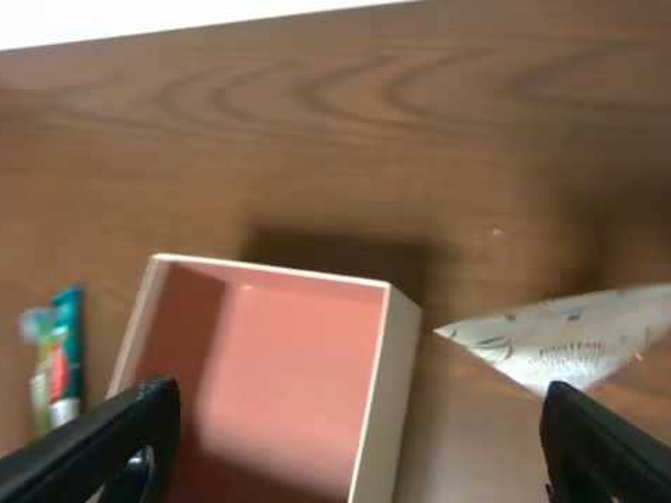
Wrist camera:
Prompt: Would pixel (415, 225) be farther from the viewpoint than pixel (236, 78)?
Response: no

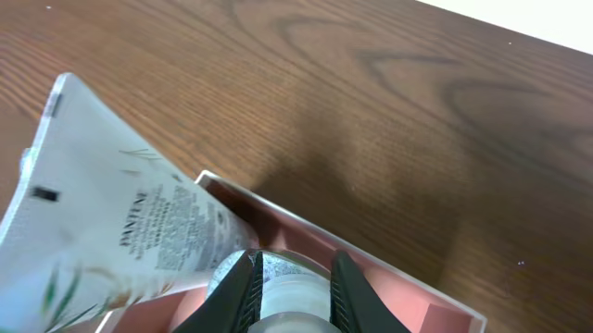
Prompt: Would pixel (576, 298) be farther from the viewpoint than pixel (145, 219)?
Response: yes

